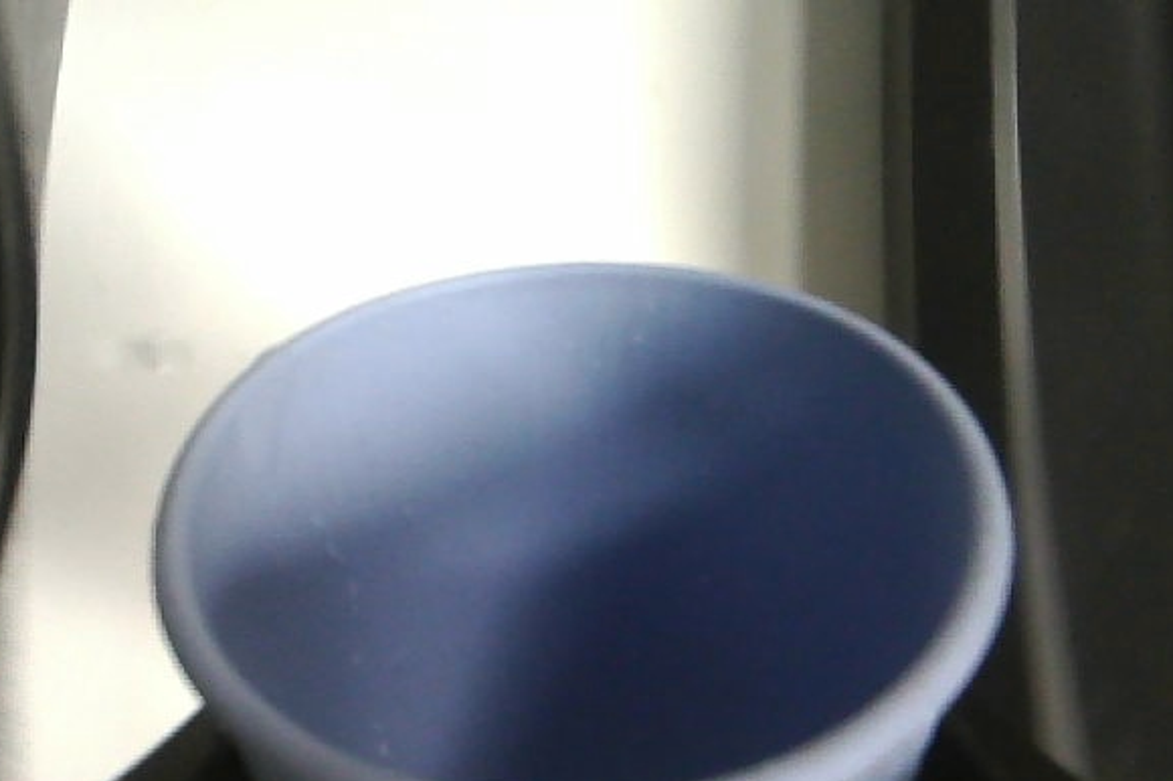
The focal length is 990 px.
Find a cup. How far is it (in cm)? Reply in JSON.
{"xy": [581, 585], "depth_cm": 15.5}
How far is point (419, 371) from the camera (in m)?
0.13
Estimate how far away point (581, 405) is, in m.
0.14
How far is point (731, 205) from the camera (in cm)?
31.8
